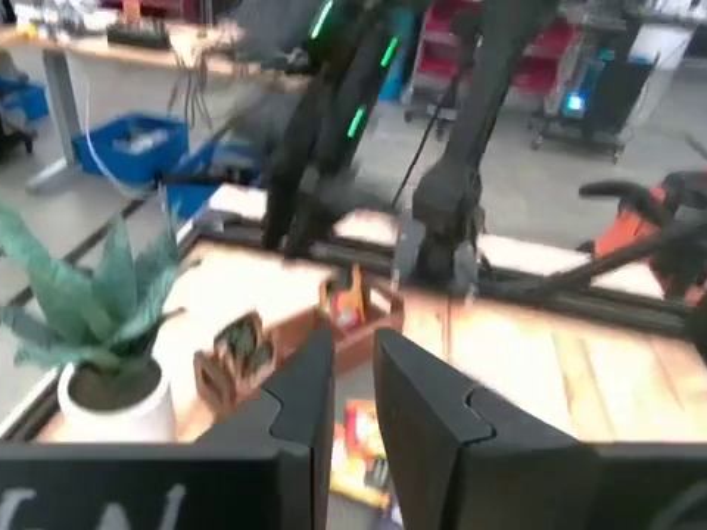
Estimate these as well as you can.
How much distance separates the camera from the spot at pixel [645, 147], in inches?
159.2 inches
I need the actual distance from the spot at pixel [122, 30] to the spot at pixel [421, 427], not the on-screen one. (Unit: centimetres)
236.3 centimetres
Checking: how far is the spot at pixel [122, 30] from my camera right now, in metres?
1.952 metres
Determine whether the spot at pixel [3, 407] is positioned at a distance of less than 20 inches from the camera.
No
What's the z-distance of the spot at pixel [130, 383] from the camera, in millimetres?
413 millimetres
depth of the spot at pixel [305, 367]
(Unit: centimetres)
8.2 centimetres
